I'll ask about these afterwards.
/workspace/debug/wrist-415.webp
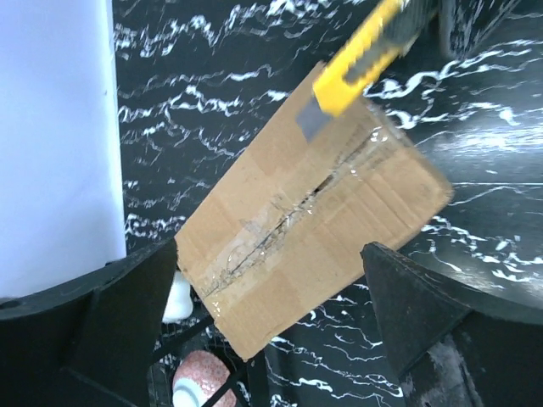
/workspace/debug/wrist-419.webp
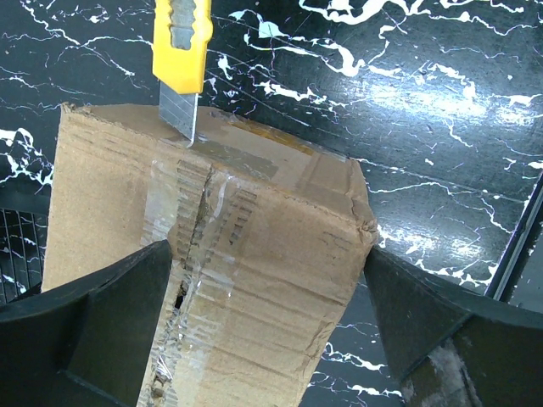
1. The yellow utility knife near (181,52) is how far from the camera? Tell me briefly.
138 millimetres.
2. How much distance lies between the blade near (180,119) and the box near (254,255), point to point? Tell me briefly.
Close to 71 millimetres.
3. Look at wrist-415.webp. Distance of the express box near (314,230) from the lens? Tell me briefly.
That's 280 millimetres.
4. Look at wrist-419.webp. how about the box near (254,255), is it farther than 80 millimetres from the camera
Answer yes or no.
Yes
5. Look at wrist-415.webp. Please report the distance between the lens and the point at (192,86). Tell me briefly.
549 millimetres.
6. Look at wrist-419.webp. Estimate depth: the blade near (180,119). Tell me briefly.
Its depth is about 151 millimetres.
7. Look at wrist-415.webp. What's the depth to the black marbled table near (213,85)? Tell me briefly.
The black marbled table near (213,85) sits about 529 millimetres away.
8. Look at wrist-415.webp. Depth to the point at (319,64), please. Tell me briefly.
I'd estimate 265 millimetres.
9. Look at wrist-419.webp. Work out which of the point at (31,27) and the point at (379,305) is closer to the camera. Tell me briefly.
The point at (379,305) is in front.
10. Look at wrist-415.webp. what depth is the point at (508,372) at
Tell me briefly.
Approximately 63 millimetres.
